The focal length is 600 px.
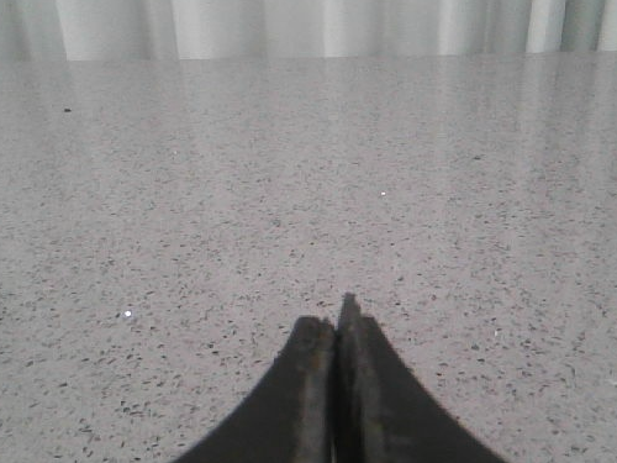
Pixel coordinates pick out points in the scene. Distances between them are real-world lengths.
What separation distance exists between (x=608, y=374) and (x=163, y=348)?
0.537ft

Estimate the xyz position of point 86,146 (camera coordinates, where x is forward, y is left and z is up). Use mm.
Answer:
(453, 162, 62)

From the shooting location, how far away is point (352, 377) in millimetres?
98

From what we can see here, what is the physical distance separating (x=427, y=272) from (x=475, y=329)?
0.046 m

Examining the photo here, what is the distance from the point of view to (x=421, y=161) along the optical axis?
0.401 m

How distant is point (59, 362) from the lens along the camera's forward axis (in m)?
0.234

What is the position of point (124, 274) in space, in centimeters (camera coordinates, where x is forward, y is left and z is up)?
(28.8, 8.6, -2.0)

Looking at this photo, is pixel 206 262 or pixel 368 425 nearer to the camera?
pixel 368 425

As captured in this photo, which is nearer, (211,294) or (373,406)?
(373,406)

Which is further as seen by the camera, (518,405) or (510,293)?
(510,293)

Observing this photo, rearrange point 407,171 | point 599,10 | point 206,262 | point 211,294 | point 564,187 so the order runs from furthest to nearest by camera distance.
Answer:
1. point 599,10
2. point 407,171
3. point 564,187
4. point 206,262
5. point 211,294

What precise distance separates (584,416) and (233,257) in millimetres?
169

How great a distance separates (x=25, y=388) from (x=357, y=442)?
175mm

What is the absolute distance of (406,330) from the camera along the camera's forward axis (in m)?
0.239

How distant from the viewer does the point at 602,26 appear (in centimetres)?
68.9

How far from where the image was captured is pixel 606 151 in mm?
403

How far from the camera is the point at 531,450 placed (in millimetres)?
184

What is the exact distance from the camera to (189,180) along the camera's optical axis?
15.25 inches

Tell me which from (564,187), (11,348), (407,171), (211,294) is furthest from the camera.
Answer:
(407,171)

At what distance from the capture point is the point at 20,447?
0.197m

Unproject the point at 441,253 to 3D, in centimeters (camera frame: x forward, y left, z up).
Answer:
(29.1, -6.5, -1.1)

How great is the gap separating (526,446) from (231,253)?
0.543ft

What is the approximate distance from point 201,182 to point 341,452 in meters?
0.302
